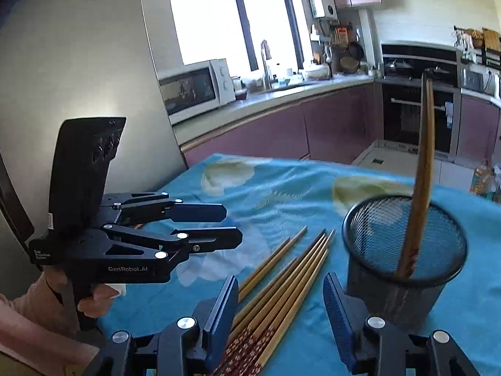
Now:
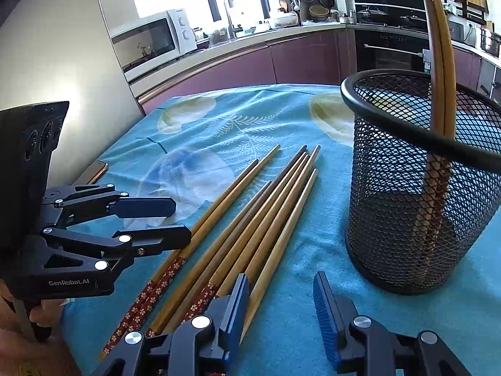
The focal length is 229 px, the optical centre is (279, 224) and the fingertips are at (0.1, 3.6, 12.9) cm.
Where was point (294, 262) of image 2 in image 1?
[306, 318]
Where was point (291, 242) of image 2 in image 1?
[305, 303]
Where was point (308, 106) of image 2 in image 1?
[331, 188]
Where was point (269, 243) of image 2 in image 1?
[290, 303]
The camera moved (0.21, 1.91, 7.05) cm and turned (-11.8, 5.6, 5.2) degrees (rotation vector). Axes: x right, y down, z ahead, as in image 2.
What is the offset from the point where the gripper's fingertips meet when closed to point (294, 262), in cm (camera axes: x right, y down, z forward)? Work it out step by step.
Same point in image 1: (306, 318)
Lens distortion: small
Corrected for the turn = (306, 318) rotated by (11.8, -5.6, -5.2) degrees = (288, 264)
Shift in x = 288 − 294 = -6 px, too small to triangulate
Depth by eye ≈ 13.9 cm
Right of the camera = (x − centre x) × depth / focal length = (294 − 279) × 13.9 / 229 = 0.9 cm
Down from the camera = (y − centre y) × depth / focal length = (262 − 224) × 13.9 / 229 = 2.3 cm
From the fingertips = (right, down, depth) − fingertips = (0.9, 2.3, 13.9) − (0.1, 3.6, 12.9) = (0.8, -1.3, 1.0) cm
Would closing now pinch that exact spot? maybe
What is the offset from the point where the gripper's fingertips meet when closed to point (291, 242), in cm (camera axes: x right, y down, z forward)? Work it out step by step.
Same point in image 1: (305, 303)
Lens distortion: too large to triangulate
Depth by eye ≈ 14.9 cm
Right of the camera = (x − centre x) × depth / focal length = (291 − 279) × 14.9 / 229 = 0.8 cm
Down from the camera = (y − centre y) × depth / focal length = (242 − 224) × 14.9 / 229 = 1.2 cm
From the fingertips = (right, down, depth) − fingertips = (0.8, 1.2, 14.9) − (0.1, 3.6, 12.9) = (0.7, -2.4, 2.0) cm
Would closing now pinch that exact spot? no
